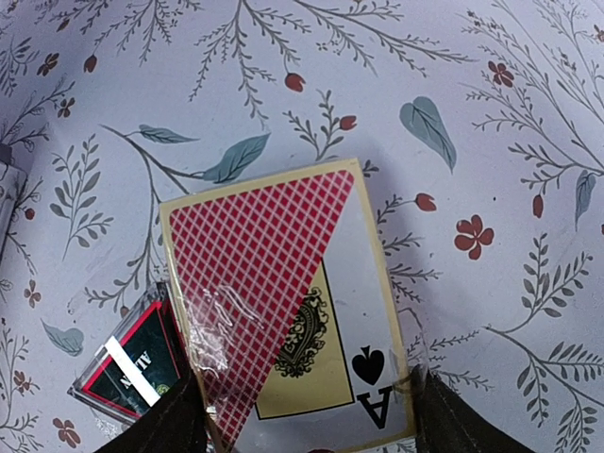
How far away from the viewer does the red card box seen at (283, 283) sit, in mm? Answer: 88
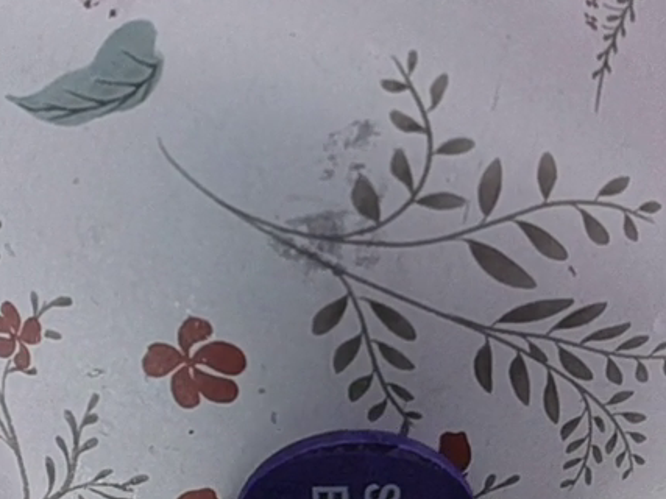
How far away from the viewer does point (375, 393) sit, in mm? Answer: 86
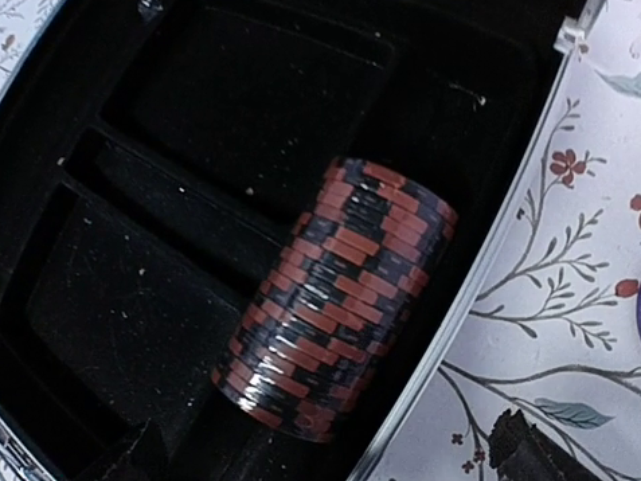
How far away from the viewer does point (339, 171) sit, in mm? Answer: 112
